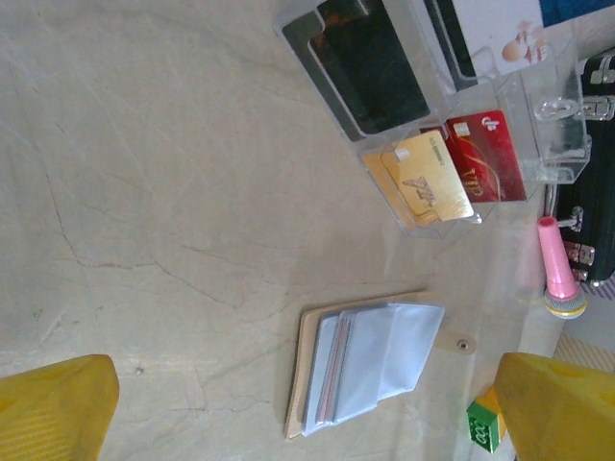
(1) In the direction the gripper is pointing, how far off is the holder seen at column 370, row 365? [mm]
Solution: 165 millimetres
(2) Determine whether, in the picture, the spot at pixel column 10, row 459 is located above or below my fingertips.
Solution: Below
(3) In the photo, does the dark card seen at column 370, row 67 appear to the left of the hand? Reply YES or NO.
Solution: NO
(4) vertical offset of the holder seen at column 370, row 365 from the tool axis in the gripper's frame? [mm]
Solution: 165 millimetres down
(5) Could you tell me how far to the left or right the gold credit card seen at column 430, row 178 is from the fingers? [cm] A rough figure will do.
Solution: 9 centimetres right
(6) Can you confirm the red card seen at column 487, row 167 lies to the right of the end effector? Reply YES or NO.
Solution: YES
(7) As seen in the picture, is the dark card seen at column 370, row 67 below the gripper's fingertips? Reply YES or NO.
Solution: NO
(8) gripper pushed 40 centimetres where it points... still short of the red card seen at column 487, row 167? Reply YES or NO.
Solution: NO
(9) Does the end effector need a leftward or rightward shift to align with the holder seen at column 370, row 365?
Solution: Right
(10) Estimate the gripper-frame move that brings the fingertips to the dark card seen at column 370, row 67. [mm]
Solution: 38 millimetres right, 63 millimetres up, 160 millimetres forward
